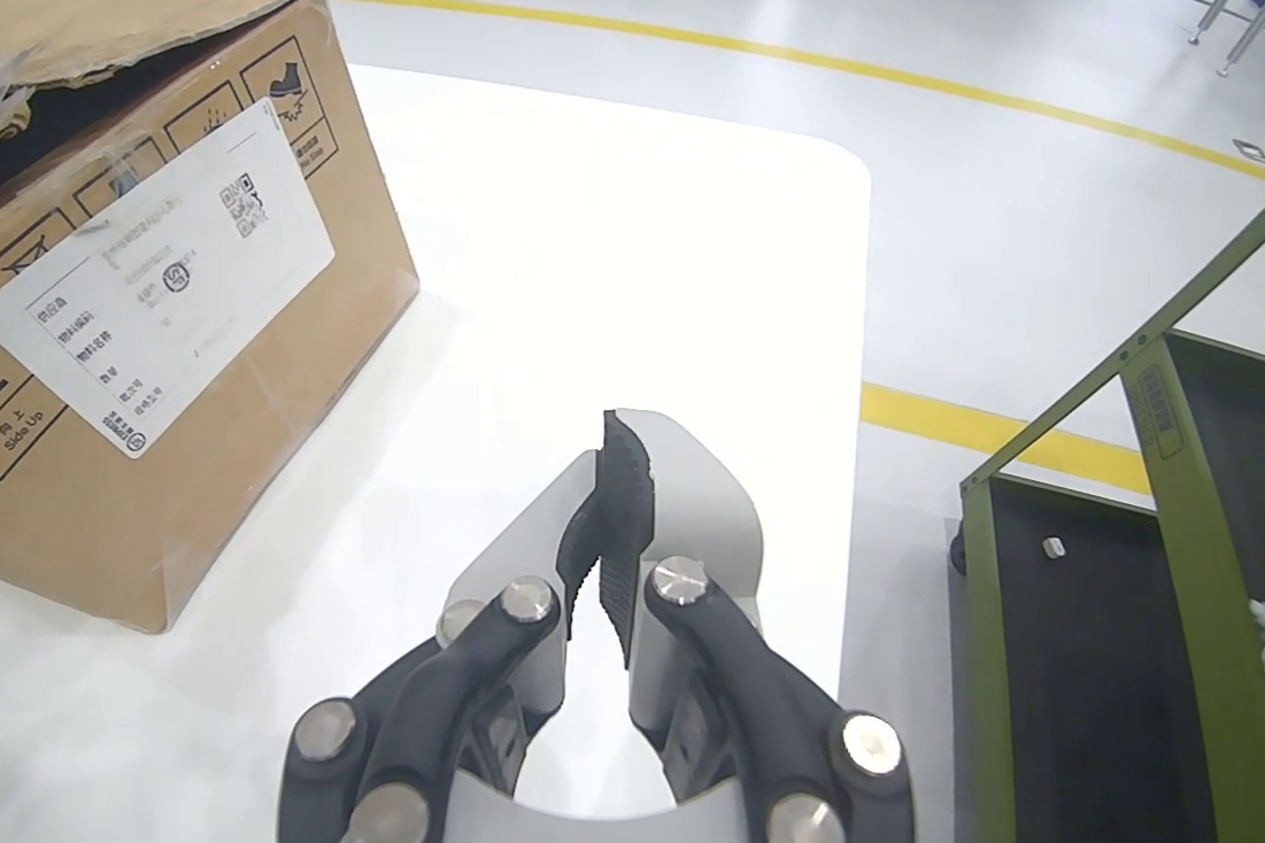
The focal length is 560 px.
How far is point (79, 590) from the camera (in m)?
0.20
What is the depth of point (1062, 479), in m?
0.99
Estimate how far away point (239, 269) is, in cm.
22.2
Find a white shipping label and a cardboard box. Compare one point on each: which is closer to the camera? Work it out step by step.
White shipping label: at (138, 309), depth: about 18.8 cm
Cardboard box: at (92, 77), depth: about 15.0 cm
Depths: 15.0 < 18.8
Closer to the camera: cardboard box
